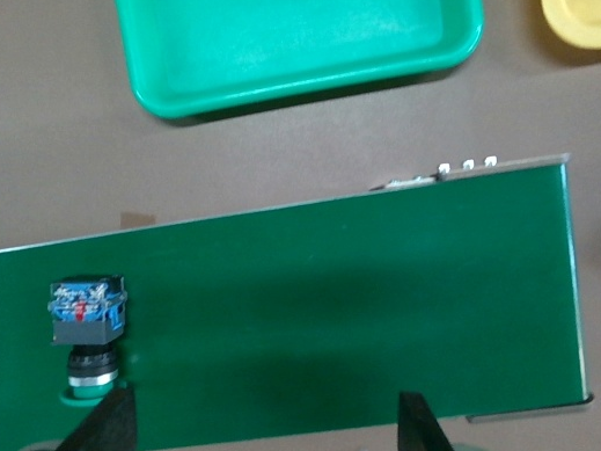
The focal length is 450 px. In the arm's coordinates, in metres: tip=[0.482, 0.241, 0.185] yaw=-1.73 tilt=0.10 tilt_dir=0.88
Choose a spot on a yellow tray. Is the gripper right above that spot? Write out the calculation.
Yellow tray: pixel (600, 2)
Where the gripper would land: (299, 321)
Error right in the picture: about 0.213 m
Error up in the picture: about 0.213 m
Picture right, in the arm's axes = (cos(yaw), sin(yaw)) = (cos(-1.73), sin(-1.73)) = (-0.159, -0.987)
Picture up, in the arm's axes = (-sin(yaw), cos(yaw)) = (0.987, -0.159)
Move = error right * picture right + error up * picture up = 0.213 * (-0.159, -0.987) + 0.213 * (0.987, -0.159) = (0.176, -0.244) m
New position = tip + move = (0.482, 0.241) + (0.176, -0.244) = (0.658, -0.003) m
Length of the move = sqrt(0.176^2 + (-0.244)^2) = 0.301 m
Lined up (within 0.02 m)? 0.301 >= 0.02, so no
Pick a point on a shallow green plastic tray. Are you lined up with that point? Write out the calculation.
Shallow green plastic tray: pixel (221, 34)
Where the gripper would land: (299, 321)
Error right in the picture: about -0.061 m
Error up in the picture: about 0.205 m
Picture right, in the arm's axes = (cos(yaw), sin(yaw)) = (cos(-1.73), sin(-1.73)) = (-0.159, -0.987)
Picture up, in the arm's axes = (-sin(yaw), cos(yaw)) = (0.987, -0.159)
Move = error right * picture right + error up * picture up = -0.061 * (-0.159, -0.987) + 0.205 * (0.987, -0.159) = (0.212, 0.028) m
New position = tip + move = (0.482, 0.241) + (0.212, 0.028) = (0.694, 0.269) m
Length of the move = sqrt(0.212^2 + 0.028^2) = 0.214 m
Lined up (within 0.02 m)? 0.214 >= 0.02, so no
